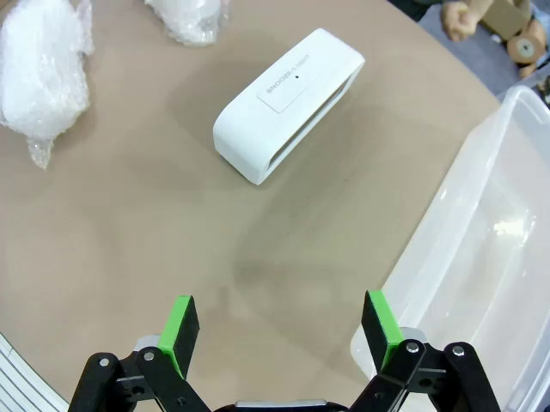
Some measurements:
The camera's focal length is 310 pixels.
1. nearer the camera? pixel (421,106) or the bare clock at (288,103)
bare clock at (288,103)
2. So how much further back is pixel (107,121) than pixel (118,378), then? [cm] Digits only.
17.5
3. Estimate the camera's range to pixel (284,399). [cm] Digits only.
24.7
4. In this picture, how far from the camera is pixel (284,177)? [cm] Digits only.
27.7
